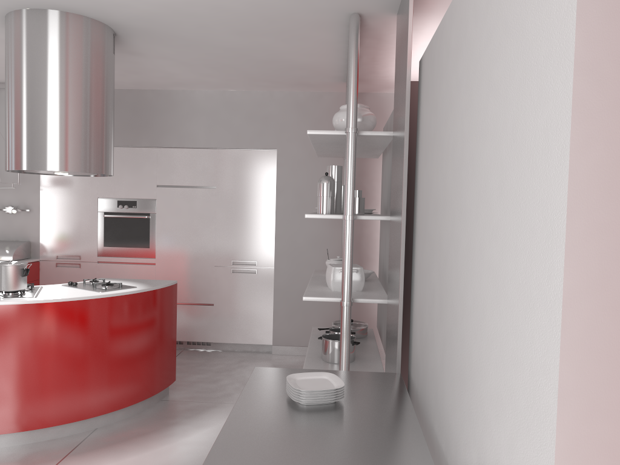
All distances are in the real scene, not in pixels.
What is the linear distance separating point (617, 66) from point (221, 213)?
4.69 metres

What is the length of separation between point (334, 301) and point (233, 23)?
6.00ft

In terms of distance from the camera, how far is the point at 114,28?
348 centimetres

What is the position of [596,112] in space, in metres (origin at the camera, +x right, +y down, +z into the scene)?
(0.46, -0.19, 0.86)

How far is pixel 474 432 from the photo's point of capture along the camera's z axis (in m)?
1.39

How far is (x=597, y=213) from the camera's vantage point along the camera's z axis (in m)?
0.87

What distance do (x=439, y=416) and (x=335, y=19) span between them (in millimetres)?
2355

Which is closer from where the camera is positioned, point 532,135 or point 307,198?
point 532,135

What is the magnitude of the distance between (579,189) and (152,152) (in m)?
4.96

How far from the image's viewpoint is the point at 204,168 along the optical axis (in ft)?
17.5

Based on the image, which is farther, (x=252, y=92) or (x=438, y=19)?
(x=252, y=92)

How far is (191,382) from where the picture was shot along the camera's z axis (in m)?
4.45

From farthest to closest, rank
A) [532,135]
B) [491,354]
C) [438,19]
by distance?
[438,19], [491,354], [532,135]

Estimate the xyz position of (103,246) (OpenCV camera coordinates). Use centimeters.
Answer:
(-208, 14, 542)

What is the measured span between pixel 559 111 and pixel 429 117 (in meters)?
1.39

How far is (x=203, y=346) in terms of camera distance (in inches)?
215

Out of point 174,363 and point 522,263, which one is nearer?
point 522,263

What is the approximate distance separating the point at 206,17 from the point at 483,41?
226 centimetres

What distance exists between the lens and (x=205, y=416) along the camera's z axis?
3743 millimetres

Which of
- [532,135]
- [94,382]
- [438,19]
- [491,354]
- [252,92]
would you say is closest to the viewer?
[532,135]

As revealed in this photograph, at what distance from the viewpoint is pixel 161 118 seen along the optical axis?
533 cm

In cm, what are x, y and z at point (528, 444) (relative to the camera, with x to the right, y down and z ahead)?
(41, 40, 101)

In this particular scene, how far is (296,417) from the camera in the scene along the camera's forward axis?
202 cm
